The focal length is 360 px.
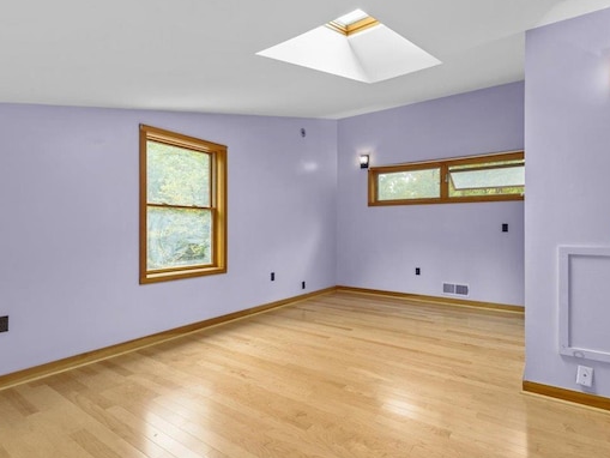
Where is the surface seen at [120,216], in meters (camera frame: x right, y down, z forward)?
(-1.65, -0.11, 3.31)

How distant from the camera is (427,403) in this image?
2.25 m

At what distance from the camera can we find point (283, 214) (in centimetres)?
501

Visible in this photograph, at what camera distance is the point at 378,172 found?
5.56 meters

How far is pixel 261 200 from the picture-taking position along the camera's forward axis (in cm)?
473

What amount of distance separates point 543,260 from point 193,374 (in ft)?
8.61

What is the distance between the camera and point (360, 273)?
5677 mm

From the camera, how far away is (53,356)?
286 cm

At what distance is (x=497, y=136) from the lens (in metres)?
4.41

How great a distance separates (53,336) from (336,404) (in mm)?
2261

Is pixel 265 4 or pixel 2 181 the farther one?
pixel 2 181

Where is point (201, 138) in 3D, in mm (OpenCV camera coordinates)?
(-1117, -982, 4020)

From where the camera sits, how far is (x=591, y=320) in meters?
2.17

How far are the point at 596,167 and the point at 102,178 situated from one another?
12.0 ft

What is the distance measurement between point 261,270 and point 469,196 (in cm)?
286

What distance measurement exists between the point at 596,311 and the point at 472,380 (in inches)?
36.0

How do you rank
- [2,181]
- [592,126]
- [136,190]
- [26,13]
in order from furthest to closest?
[136,190]
[2,181]
[592,126]
[26,13]

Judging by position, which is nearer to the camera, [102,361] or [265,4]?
[265,4]

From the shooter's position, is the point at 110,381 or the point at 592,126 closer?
the point at 592,126

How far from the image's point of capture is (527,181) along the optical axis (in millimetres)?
2428

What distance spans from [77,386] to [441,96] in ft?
15.8

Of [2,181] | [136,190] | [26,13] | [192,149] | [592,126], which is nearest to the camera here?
[26,13]

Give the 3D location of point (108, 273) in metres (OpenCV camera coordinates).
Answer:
(-1.71, 0.40, 3.22)
